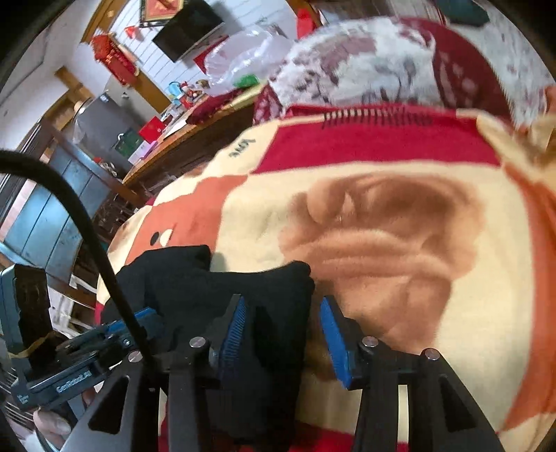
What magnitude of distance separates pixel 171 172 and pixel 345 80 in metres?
1.03

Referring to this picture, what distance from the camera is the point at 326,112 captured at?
0.919 feet

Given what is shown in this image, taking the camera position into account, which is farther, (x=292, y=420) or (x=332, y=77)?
(x=332, y=77)

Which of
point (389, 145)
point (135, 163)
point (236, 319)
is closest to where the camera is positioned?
point (236, 319)

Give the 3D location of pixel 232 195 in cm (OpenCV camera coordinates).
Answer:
(-5.4, -5.8, 23.9)

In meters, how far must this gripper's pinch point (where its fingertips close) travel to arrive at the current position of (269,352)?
0.03

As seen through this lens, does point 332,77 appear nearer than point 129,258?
Yes

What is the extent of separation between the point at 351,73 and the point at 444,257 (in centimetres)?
32.0

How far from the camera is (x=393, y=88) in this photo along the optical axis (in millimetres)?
229

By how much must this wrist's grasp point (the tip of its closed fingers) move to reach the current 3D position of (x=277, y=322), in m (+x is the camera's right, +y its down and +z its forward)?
(-0.002, 0.012, 0.001)

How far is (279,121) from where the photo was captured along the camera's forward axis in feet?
1.04

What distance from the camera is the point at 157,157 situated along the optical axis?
886 mm

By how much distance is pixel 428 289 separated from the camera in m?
0.12

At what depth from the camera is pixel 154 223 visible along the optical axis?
374mm

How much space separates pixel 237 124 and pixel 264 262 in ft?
2.11

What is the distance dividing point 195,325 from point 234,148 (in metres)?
0.28

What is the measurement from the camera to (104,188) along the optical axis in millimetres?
429

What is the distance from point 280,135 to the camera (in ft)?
0.97

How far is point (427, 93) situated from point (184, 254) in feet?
1.32

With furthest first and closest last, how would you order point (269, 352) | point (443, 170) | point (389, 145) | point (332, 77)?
point (332, 77), point (389, 145), point (443, 170), point (269, 352)

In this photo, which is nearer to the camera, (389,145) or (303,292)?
(303,292)

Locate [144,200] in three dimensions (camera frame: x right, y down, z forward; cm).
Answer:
(-39.4, -13.4, 52.7)

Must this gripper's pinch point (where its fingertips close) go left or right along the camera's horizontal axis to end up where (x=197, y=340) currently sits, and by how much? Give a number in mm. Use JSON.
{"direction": "left", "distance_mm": 34}

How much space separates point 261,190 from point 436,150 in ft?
0.67

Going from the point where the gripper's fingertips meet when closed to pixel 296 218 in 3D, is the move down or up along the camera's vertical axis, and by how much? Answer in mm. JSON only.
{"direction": "up", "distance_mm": 61}

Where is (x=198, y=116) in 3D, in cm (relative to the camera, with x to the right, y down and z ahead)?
(-31.7, -50.5, 68.3)

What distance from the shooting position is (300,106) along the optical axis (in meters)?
0.30
